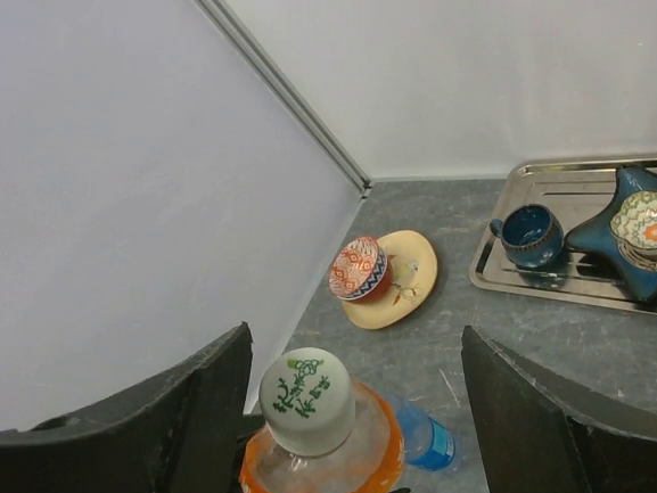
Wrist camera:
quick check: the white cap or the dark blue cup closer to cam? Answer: the white cap
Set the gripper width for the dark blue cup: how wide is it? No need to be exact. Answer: about 8 cm
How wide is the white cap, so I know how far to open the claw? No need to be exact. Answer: about 3 cm
